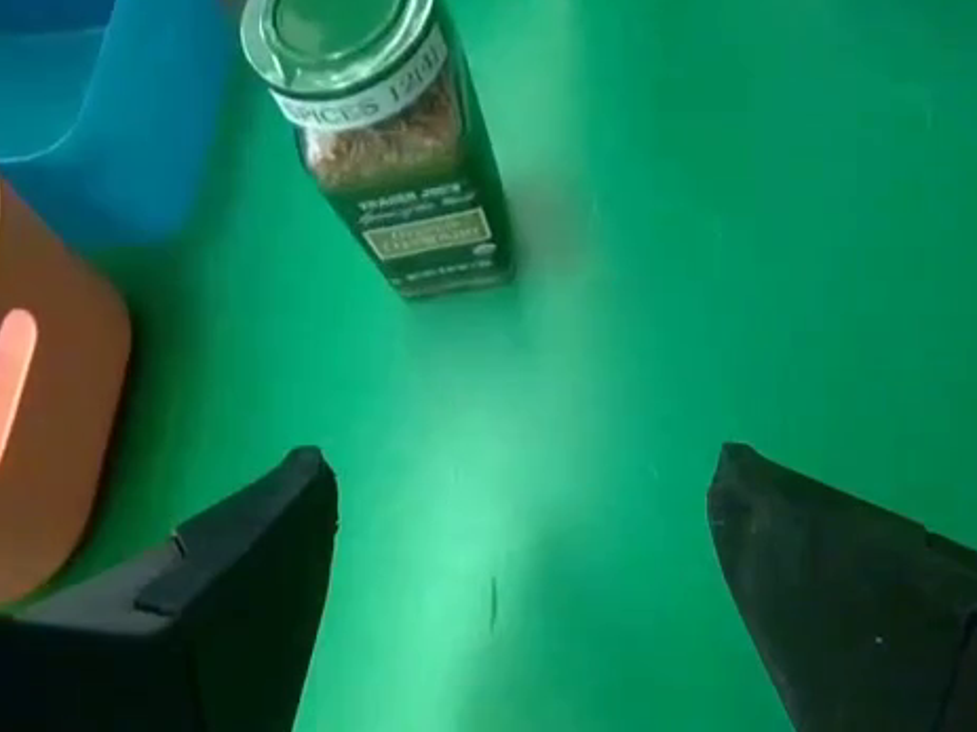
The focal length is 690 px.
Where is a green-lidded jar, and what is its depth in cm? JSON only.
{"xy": [355, 58], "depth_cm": 14.0}
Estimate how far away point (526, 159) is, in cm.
25.0
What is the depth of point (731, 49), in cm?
24.6
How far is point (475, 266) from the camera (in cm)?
22.0
